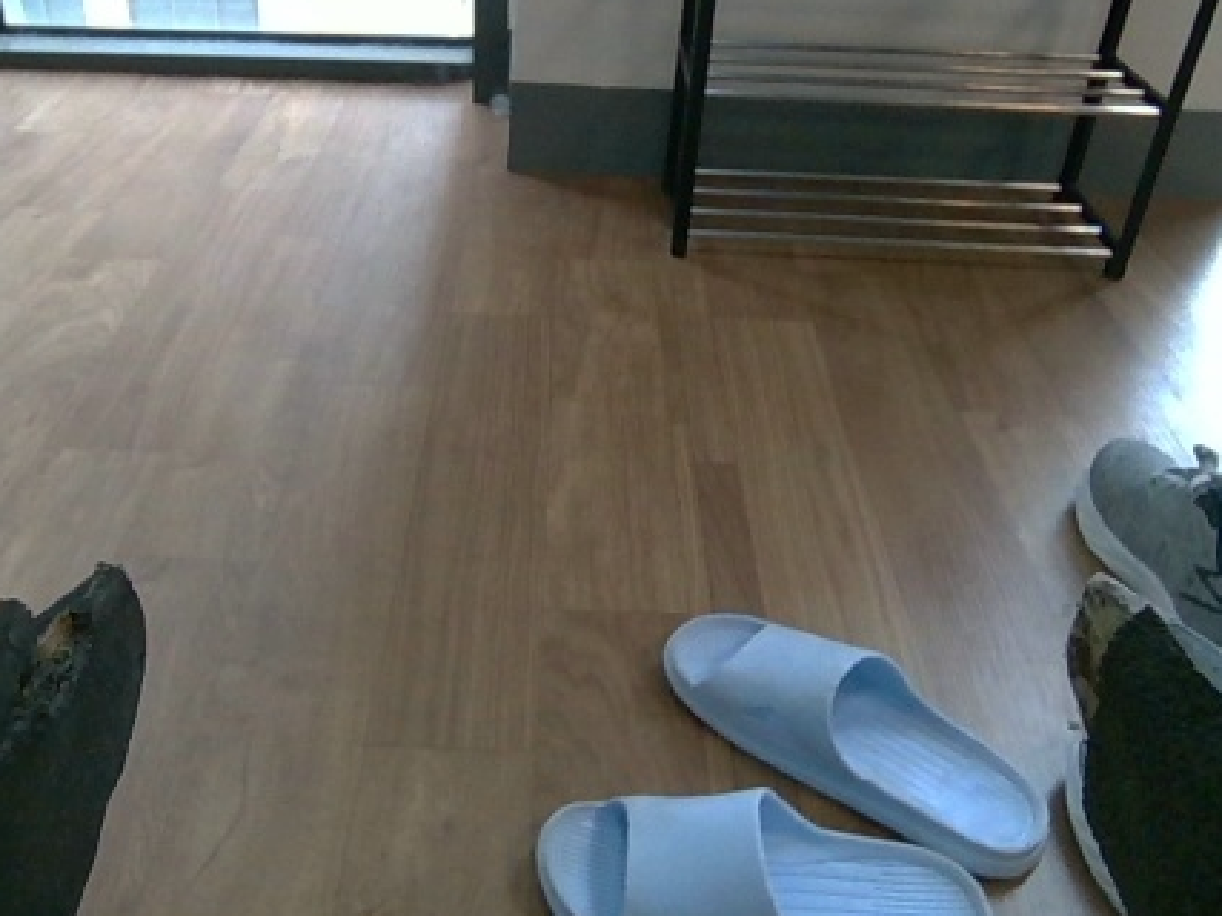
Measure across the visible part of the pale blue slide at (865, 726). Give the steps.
Real span ≈ 8.8 cm
Edge pixels: (830, 794), (896, 667)
Span in the image = √((896 − 830)² + (794 − 667)²) = 143 px
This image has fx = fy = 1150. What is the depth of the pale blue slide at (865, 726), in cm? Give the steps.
Depth = focal length × real span ÷ span in the image = 1150 × 8.8 ÷ 143 = 70.8 cm
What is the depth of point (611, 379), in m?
1.05
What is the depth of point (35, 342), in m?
1.11
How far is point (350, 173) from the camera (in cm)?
147.3
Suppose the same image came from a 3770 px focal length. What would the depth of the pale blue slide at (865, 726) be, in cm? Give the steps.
Depth = focal length × real span ÷ span in the image = 3770 × 8.8 ÷ 143 = 232.0 cm
